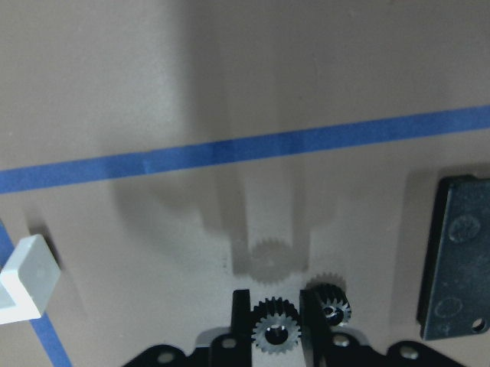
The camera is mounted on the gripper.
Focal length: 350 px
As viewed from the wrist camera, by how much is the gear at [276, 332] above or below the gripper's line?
The up/down move of the end effector in its own frame that lines it up with the gear at [276, 332] is 9mm down.
